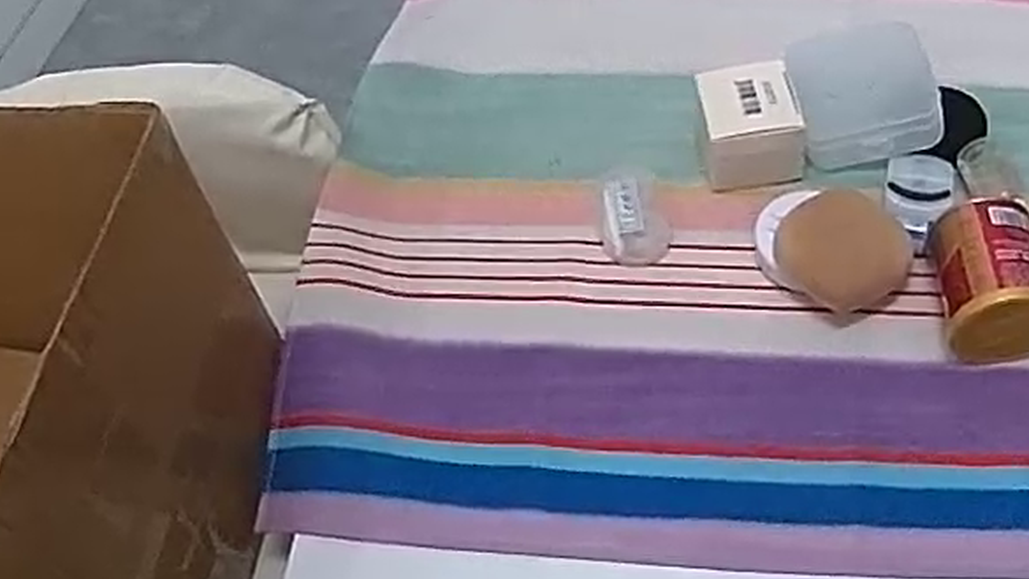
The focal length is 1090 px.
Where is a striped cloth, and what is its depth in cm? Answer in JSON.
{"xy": [824, 416], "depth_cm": 52.7}
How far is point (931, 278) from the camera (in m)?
0.563
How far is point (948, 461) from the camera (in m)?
0.507
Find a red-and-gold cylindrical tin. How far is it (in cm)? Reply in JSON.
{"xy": [998, 275], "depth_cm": 49.6}
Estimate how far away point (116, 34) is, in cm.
152.6
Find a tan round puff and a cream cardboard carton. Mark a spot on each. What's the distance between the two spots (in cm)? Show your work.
Tan round puff: at (850, 250), depth ≈ 53.6 cm
Cream cardboard carton: at (750, 125), depth ≈ 57.9 cm
Gap in the image plane ≈ 8.4 cm
Depth gap = 57.9 − 53.6 = 4.3 cm
Total distance = √(gap in the image plane² + depth gap²) = √(8.4² + 4.3²) = 9.4 cm
